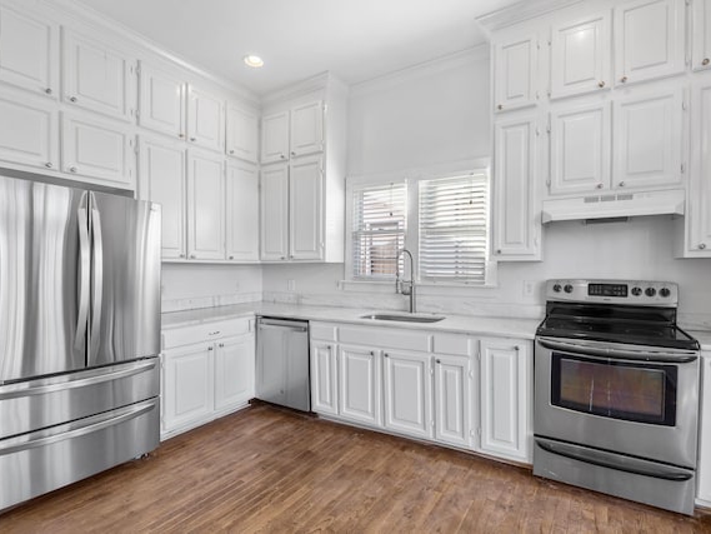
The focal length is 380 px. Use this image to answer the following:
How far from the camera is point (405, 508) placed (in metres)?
2.12

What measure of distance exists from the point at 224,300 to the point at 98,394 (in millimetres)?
1767

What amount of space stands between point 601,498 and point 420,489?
1.04 metres

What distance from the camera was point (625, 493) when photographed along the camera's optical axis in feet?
6.83

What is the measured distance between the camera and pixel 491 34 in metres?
2.79

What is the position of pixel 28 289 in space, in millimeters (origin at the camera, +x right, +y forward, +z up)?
(-1743, 2133, -120)

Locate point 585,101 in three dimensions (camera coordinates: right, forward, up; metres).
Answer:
(1.53, 2.48, 1.10)

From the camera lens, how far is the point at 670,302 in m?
2.37

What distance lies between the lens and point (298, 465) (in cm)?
260

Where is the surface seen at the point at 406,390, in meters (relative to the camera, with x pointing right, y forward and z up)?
(0.39, 2.83, -0.92)

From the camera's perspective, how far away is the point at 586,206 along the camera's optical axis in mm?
2446

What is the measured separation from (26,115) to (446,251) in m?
3.11

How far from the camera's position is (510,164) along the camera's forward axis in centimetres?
273

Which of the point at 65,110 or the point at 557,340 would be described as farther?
the point at 65,110

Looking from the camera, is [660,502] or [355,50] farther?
[355,50]

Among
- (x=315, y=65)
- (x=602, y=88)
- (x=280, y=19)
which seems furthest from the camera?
(x=315, y=65)

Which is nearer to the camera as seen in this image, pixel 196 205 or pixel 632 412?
pixel 632 412

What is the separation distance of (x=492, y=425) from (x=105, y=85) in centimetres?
364

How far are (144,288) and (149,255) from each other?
0.73ft

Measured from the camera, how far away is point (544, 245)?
2.87 metres

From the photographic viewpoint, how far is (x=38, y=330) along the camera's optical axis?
2161 mm

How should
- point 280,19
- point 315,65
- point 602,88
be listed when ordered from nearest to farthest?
point 602,88, point 280,19, point 315,65

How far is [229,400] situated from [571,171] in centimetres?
326
